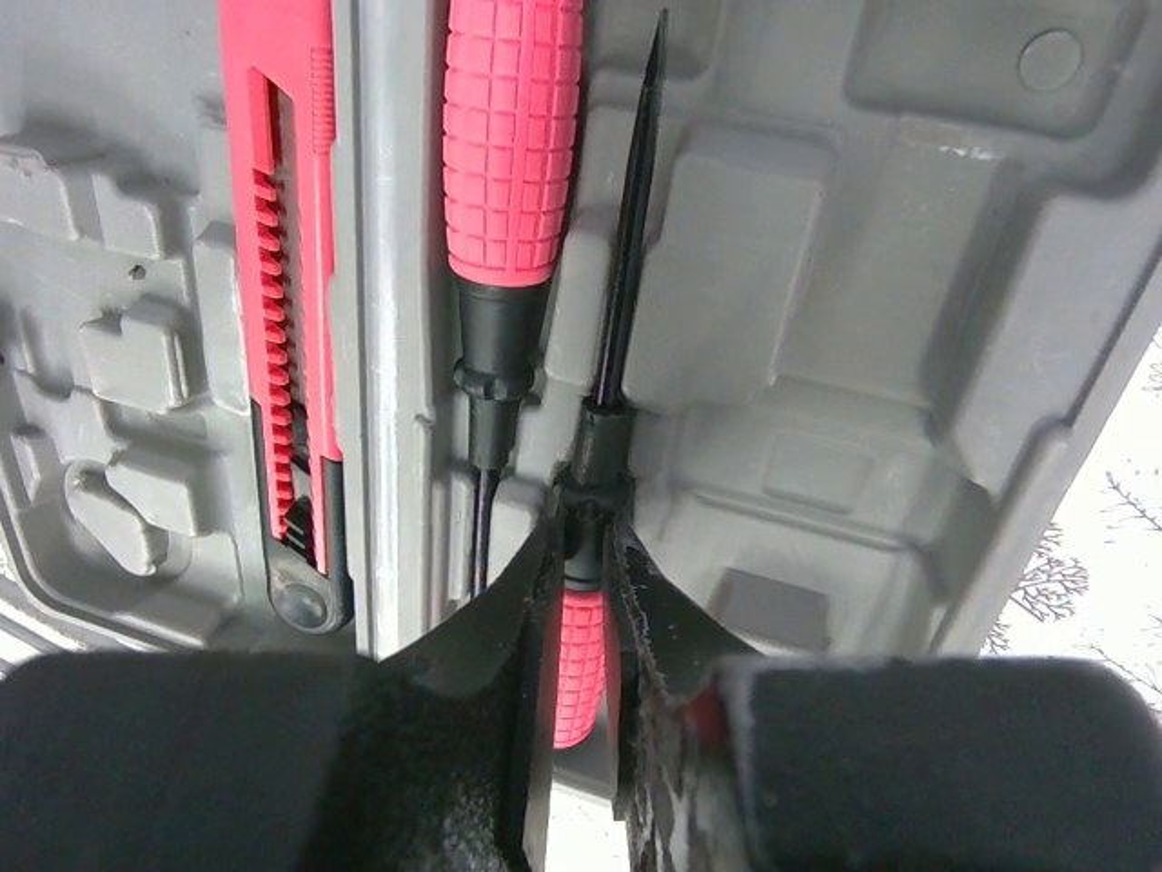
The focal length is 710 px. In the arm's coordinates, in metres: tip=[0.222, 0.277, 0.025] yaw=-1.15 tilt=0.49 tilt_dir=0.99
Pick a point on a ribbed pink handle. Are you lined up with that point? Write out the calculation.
Ribbed pink handle: pixel (514, 49)
Where the gripper would land: (601, 501)
Offset right in the image ≈ -0.009 m
Offset up in the image ≈ 0.090 m
Image right, in the arm's axes = (cos(yaw), sin(yaw)) = (cos(-1.15), sin(-1.15)) = (0.408, -0.913)
Image up, in the arm's axes = (-sin(yaw), cos(yaw)) = (0.913, 0.408)
Move = offset right × image right + offset up × image up = -0.009 × (0.408, -0.913) + 0.090 × (0.913, 0.408) = (0.078, 0.045) m
Goal = tip + move = (0.222, 0.277) + (0.078, 0.045) = (0.300, 0.322) m
Length of the move = √(0.078² + 0.045²) = 0.090 m
Lined up (within 0.02 m)? 0.090 ≥ 0.02, so no
